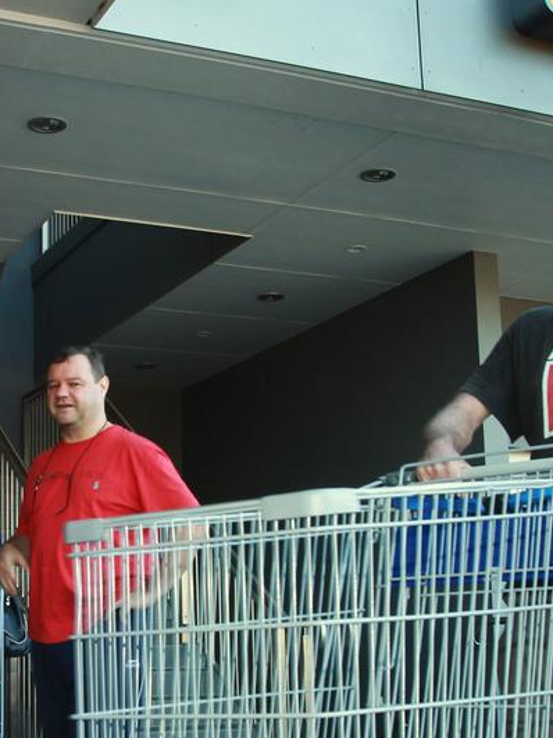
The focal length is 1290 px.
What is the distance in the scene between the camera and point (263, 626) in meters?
2.25

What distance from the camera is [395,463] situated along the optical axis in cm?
1033

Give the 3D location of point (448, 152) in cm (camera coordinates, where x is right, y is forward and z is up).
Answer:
(103, 787, 129)

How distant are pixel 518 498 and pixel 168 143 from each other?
17.9 ft

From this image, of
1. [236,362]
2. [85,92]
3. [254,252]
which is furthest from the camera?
[236,362]

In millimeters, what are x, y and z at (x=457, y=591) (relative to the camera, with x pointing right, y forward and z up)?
(335, 2360, -410)

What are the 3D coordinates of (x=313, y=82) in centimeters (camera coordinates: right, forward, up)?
(19, 682, 147)

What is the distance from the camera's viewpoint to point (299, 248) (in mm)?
9496

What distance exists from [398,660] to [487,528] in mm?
334

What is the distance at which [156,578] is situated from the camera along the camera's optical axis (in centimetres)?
247

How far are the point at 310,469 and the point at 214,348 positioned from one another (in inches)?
62.2

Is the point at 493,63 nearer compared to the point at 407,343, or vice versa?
the point at 493,63

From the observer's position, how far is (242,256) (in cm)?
956

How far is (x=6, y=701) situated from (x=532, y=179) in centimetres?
499

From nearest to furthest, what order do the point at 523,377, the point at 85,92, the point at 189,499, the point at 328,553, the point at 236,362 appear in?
the point at 328,553 < the point at 523,377 < the point at 189,499 < the point at 85,92 < the point at 236,362

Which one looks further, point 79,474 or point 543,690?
point 79,474

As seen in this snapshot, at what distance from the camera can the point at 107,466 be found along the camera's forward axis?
15.1 ft

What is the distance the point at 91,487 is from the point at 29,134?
11.1 feet

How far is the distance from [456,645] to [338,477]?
8937mm

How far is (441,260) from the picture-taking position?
1001cm

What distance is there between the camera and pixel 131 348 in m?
12.2

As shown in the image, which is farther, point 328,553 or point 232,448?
point 232,448

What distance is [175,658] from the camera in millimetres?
2460
